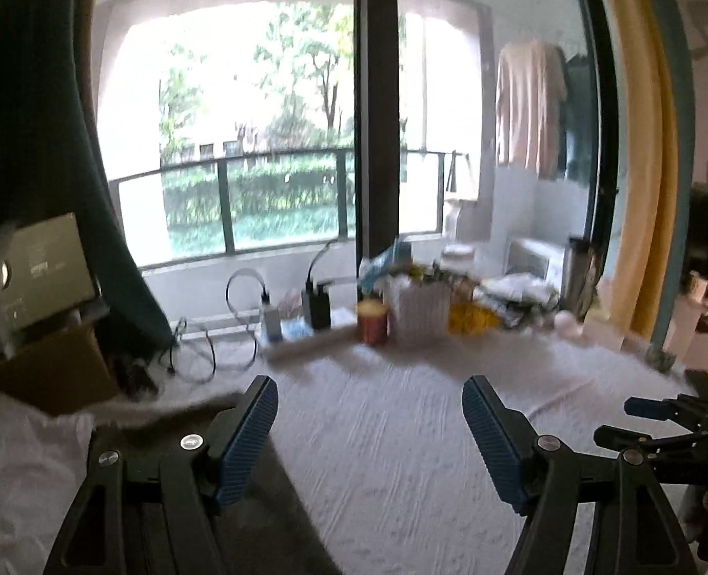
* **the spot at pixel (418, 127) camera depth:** 1.97 m
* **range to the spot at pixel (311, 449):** 0.33 m
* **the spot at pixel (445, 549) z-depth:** 0.20 m
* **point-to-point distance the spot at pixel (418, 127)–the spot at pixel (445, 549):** 2.25 m
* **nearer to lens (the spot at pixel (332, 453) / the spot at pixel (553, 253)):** The spot at pixel (332, 453)
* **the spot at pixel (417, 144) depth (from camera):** 2.02 m
